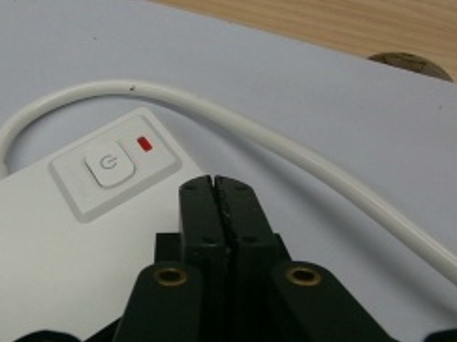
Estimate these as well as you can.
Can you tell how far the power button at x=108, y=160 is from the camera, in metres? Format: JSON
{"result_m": 0.137}

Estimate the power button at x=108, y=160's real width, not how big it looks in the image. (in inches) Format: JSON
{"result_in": 0.5}

